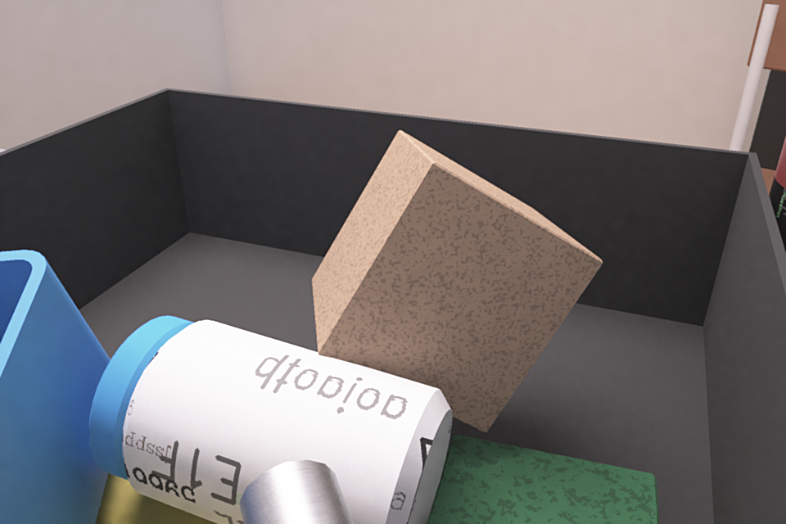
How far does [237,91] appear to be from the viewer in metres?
3.794

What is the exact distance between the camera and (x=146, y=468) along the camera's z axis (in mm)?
249

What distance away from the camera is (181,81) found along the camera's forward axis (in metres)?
3.535

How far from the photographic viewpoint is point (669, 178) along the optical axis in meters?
0.411

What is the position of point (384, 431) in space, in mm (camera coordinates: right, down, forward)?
(-3, 58, 233)

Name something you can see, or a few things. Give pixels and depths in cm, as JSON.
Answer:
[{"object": "jar", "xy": [262, 417], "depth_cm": 23.9}]

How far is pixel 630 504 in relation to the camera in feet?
0.906

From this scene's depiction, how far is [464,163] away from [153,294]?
0.232m

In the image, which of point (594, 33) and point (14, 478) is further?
point (594, 33)

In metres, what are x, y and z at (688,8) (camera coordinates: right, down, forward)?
(1.004, -0.862, 2.339)

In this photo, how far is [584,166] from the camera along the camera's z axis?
425mm

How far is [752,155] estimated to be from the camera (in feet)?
1.275

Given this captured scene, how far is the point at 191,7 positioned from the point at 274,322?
342.2cm

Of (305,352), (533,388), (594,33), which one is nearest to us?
(305,352)

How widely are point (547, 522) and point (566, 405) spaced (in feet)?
0.382

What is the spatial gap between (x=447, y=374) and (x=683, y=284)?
229 mm

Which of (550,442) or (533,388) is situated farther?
(533,388)

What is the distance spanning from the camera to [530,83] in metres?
2.776
